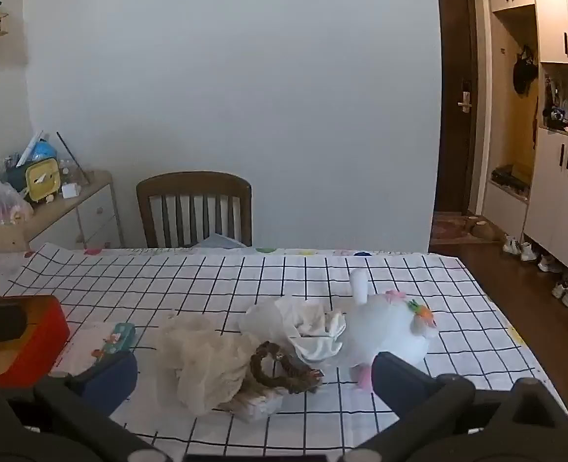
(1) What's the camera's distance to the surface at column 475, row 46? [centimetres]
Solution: 254.4 centimetres
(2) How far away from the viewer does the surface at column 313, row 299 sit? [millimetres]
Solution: 563 millimetres
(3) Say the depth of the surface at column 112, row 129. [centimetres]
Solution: 126.7 centimetres
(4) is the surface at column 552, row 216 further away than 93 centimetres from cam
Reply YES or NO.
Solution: YES
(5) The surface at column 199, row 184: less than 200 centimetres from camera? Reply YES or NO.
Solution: YES
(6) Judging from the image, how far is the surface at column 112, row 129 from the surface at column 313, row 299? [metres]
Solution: 1.113 metres
